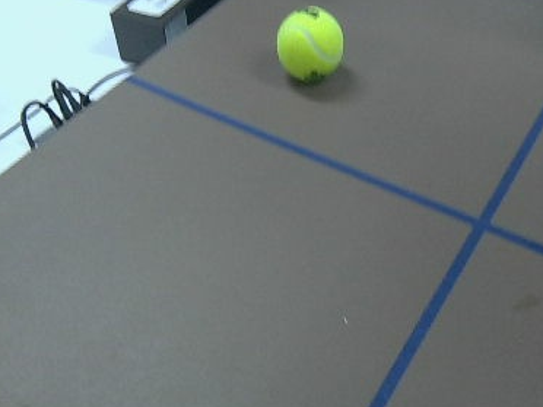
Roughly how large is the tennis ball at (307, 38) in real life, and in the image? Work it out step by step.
Physical size ≈ 8.1 cm
Opposite edges: (292, 14), (329, 75)
Size in pixels = √((329 − 292)² + (75 − 14)²) = 71 px
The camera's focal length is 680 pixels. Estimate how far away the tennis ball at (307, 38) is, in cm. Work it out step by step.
Distance from the camera = focal length × physical size / size in pixels = 680 × 8.1 / 71 = 77.6 cm
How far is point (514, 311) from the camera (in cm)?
59.3
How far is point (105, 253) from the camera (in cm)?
63.7
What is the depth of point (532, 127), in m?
0.785
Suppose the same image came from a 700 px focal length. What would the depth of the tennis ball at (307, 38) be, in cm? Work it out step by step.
Distance from the camera = focal length × physical size / size in pixels = 700 × 8.1 / 71 = 79.9 cm
